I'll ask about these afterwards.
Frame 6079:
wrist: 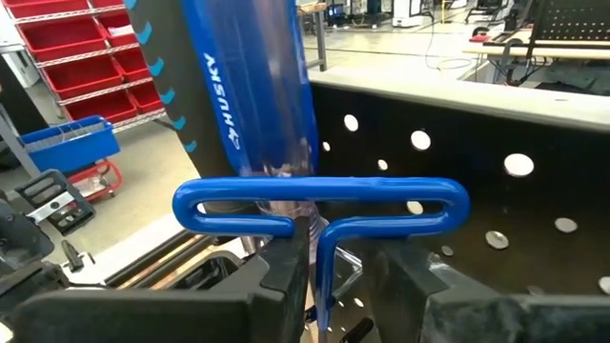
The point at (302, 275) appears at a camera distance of 7.9 cm.
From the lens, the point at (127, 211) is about 190.1 cm away.
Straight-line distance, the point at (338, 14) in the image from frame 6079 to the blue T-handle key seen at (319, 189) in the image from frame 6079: 468.0 cm.
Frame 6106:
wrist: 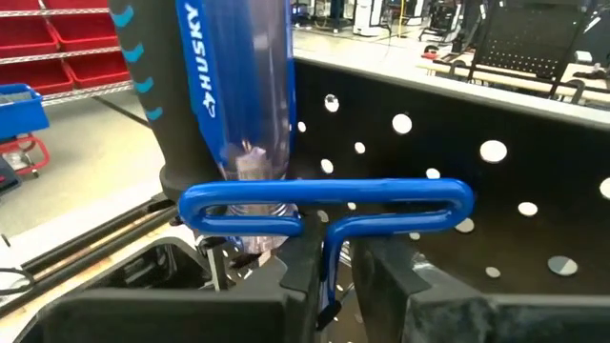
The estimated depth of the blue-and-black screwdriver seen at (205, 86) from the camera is 11.3 cm.
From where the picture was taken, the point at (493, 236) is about 11.7 cm away.
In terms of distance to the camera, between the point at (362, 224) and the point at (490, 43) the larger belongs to the point at (490, 43).
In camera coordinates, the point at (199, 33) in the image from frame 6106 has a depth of 10.3 cm.
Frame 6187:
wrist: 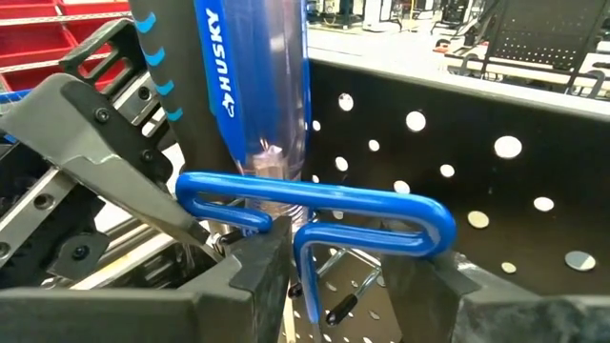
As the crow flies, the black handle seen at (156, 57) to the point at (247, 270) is 9.5 cm.
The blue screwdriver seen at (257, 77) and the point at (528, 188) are 10.0 cm apart.
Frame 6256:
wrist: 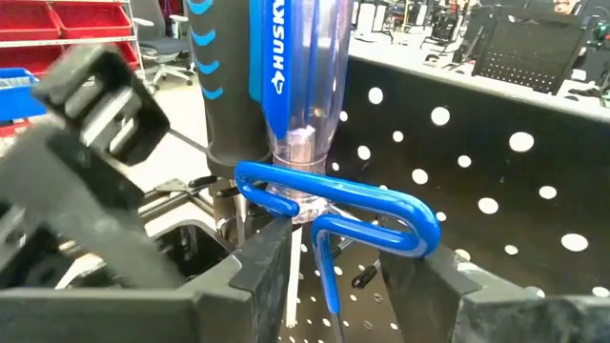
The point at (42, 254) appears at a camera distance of 12.8 cm.
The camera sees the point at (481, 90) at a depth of 12.1 cm.
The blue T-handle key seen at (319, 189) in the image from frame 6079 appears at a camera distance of 7.9 cm.
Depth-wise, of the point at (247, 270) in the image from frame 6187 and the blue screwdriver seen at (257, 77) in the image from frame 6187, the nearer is the point at (247, 270) in the image from frame 6187.
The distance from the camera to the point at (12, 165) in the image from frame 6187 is 11.4 cm.
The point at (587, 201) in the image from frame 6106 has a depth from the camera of 9.4 cm.
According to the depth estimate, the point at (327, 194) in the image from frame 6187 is 7.7 cm from the camera.
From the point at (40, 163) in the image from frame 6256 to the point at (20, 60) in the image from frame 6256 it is 336.6 cm.
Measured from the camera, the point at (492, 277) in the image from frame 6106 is 12.4 cm away.
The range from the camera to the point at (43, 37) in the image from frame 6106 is 249.2 cm.
